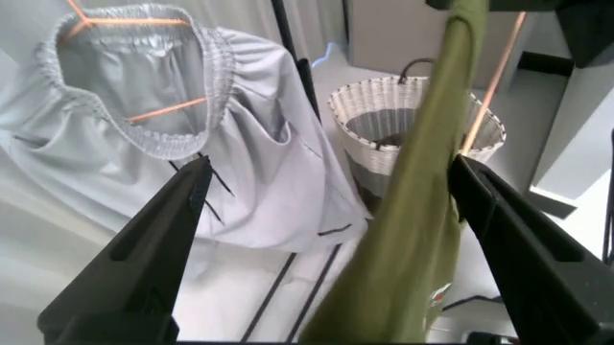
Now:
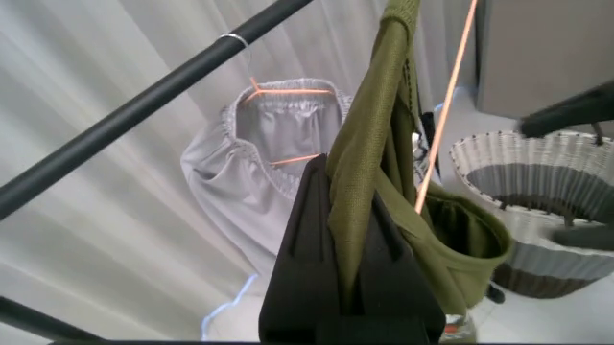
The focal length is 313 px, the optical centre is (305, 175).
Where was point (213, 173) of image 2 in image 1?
[45, 139]
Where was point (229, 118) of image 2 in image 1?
[49, 58]
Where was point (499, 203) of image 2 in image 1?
[374, 145]
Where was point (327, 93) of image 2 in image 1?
[181, 24]
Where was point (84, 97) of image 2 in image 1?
out of view
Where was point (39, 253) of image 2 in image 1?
out of view
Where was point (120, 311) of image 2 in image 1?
out of view
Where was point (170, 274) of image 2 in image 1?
[26, 281]
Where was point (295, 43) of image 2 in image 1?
out of view
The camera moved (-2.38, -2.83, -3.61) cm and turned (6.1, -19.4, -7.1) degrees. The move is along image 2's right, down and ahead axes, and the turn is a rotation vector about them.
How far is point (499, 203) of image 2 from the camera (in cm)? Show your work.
Match in image 1: (374, 145)
Lens distortion: small
Without the rotation = (374, 145) rotated by (-6.1, 19.4, 7.1) degrees = (500, 194)
Disparity in y = 194 - 203 = -9 px, too small to triangulate
Depth by eye ≈ 80.1 cm
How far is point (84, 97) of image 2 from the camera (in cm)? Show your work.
Match in image 1: out of view, so can't triangulate
Depth by eye ≈ 80.2 cm
